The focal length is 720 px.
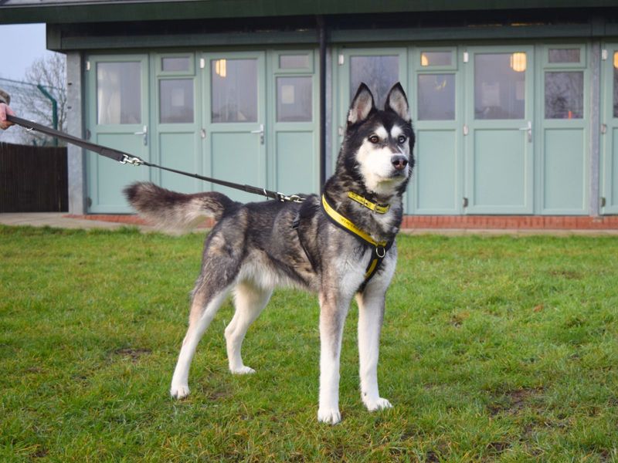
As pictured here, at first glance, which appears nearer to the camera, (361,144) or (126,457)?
(126,457)

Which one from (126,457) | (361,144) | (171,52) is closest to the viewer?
(126,457)

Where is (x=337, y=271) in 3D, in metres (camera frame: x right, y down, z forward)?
(0.14, 0.19, 3.51)

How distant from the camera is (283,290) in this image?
6.36 m

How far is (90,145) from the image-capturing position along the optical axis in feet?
14.1

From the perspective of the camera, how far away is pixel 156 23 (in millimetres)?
11531

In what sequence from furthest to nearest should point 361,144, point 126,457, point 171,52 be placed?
1. point 171,52
2. point 361,144
3. point 126,457

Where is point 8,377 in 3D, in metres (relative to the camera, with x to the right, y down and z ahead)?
(-1.68, 0.82, 4.03)

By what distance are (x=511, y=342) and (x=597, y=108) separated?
24.2 ft

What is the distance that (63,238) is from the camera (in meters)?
9.65

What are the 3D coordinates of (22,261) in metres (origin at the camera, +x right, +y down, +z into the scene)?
(-3.15, 0.34, 7.92)

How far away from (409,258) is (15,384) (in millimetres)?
4858

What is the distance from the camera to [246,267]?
3.87m

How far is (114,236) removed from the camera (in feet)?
32.2

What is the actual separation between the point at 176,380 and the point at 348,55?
8.43m

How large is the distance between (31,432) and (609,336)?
11.7 ft

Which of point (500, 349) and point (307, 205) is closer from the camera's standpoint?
point (307, 205)

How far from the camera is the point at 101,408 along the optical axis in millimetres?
3613

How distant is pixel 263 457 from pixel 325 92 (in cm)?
883

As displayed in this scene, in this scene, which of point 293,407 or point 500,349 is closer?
point 293,407

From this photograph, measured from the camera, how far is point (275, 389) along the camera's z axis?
395 cm

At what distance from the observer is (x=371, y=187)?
356 centimetres

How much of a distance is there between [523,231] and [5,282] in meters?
6.71
